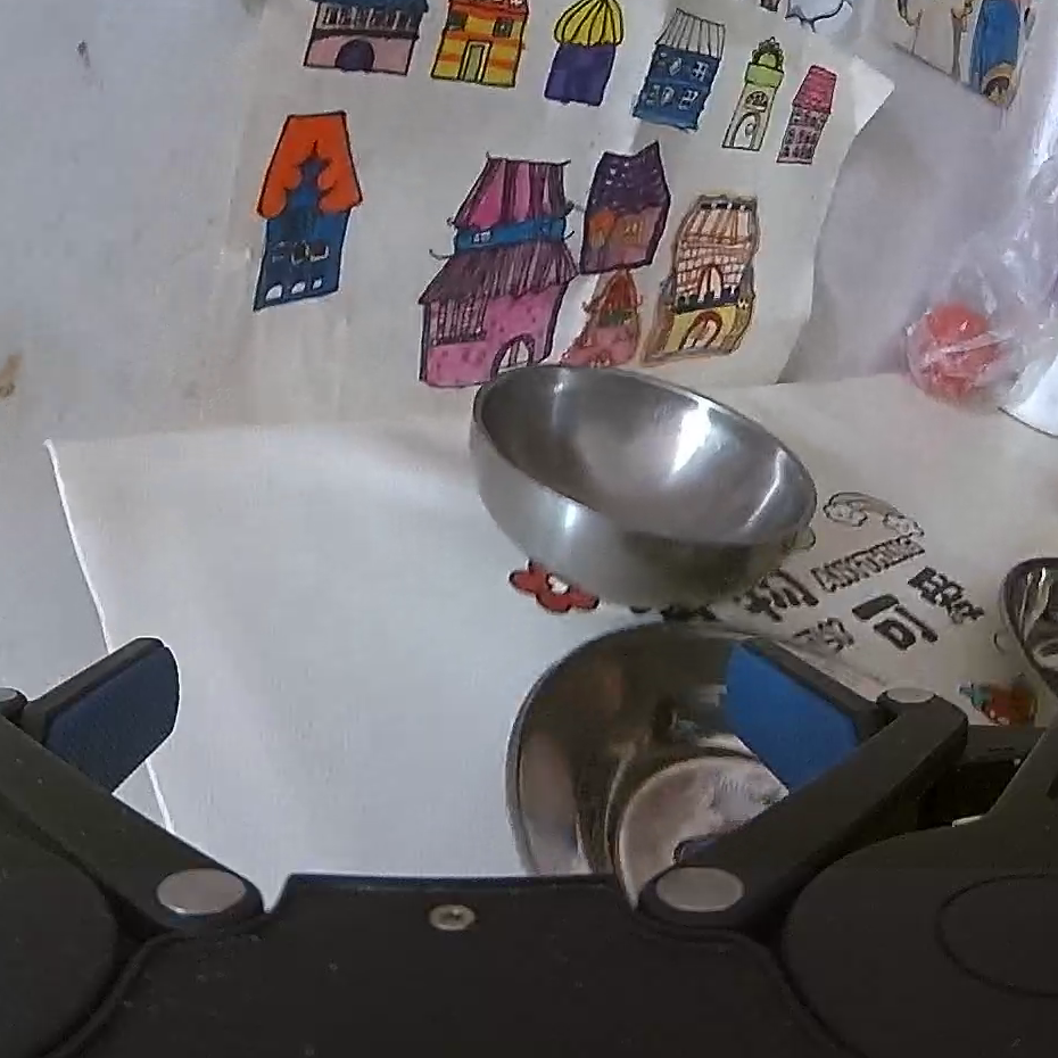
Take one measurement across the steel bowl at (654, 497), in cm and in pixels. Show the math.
Actual span ≈ 11.3 cm
Opposite edges: (472, 421), (785, 553)
Span in the image = sqrt((785 - 472)^2 + (553 - 421)^2) = 340 px
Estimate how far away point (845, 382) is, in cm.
56.8
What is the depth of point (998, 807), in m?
0.063
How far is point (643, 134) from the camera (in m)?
0.390
